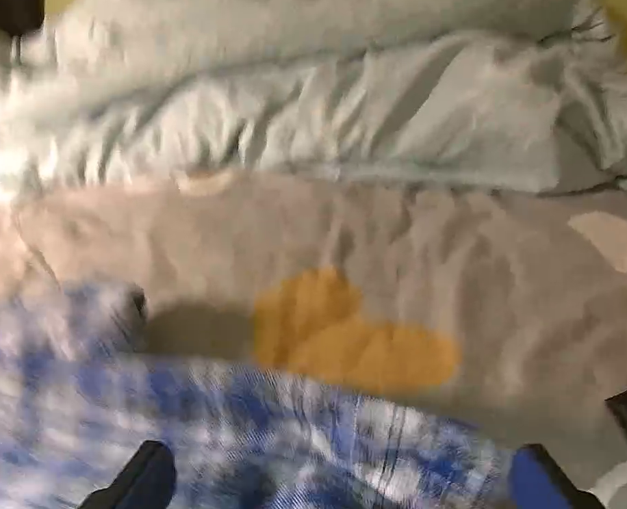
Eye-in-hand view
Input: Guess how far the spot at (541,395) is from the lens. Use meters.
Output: 0.208 meters
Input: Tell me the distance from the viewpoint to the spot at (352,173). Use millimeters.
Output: 446 millimeters
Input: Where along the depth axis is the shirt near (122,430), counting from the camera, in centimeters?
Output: 17.5 centimeters
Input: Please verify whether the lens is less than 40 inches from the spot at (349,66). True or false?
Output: true
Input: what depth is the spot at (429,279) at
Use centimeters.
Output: 30.7 centimeters
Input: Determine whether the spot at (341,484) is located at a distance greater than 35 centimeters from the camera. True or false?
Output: false
